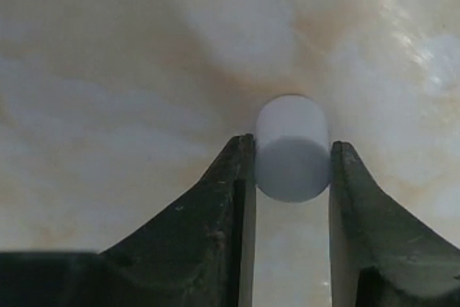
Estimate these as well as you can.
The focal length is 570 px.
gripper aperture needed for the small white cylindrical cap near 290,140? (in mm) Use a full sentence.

A gripper closing on the small white cylindrical cap near 290,140 needs an opening of about 17 millimeters.

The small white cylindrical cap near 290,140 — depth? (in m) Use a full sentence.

The small white cylindrical cap near 290,140 has a depth from the camera of 0.133 meters.

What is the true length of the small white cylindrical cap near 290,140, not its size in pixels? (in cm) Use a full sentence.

The overall length of the small white cylindrical cap near 290,140 works out to 2.7 centimeters.

